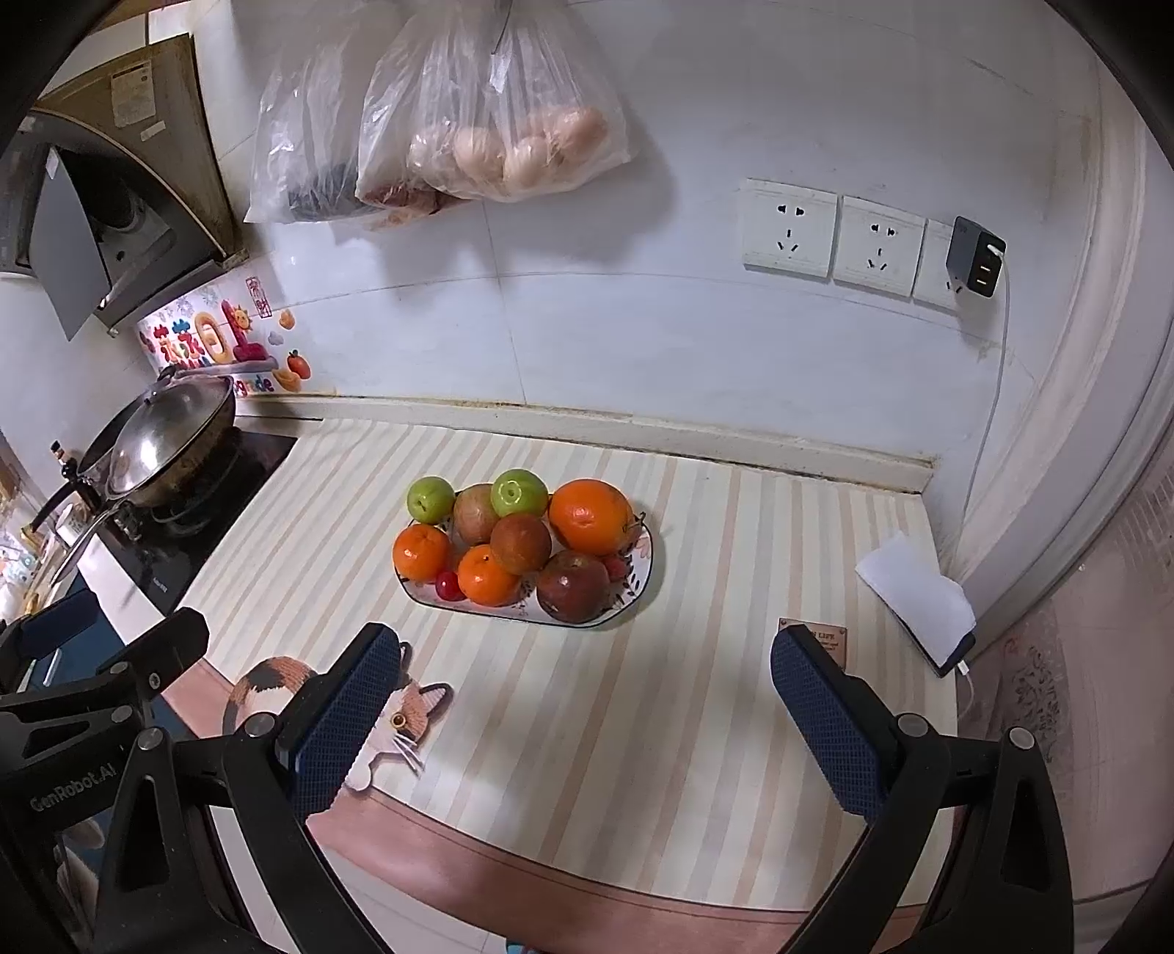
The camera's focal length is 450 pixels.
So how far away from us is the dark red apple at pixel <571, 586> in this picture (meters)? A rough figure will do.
about 0.39 m
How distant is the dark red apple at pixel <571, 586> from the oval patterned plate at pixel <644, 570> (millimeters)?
about 83 mm
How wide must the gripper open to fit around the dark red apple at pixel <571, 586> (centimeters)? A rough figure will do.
about 7 cm
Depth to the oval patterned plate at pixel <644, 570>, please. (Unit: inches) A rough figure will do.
about 17 in
